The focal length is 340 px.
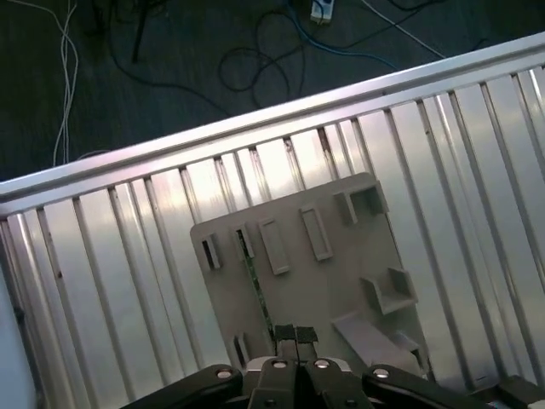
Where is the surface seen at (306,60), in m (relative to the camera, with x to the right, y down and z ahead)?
(0.129, -0.544, 1.232)

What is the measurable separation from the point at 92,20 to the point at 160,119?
43.9 cm

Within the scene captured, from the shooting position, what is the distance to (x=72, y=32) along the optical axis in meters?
1.19

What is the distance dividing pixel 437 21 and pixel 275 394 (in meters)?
1.55

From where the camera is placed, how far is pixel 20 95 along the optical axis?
1.19 m

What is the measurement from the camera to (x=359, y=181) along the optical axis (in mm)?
368

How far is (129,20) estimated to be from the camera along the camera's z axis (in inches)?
47.18

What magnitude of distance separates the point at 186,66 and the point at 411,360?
1.22 meters

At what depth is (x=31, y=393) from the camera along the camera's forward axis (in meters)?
0.33

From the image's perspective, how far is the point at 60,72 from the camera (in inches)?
46.81

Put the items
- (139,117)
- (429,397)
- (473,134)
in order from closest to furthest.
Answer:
(429,397) < (473,134) < (139,117)

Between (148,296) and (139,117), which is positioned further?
(139,117)

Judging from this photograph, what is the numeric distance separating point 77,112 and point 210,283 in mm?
1116

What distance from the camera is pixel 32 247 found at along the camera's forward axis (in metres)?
0.36

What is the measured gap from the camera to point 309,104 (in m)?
0.38

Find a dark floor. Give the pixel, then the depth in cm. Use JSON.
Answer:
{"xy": [214, 60], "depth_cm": 121.1}

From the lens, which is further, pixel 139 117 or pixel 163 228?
pixel 139 117

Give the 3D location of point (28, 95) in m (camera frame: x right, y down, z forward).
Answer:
(-0.862, -0.404, 1.186)
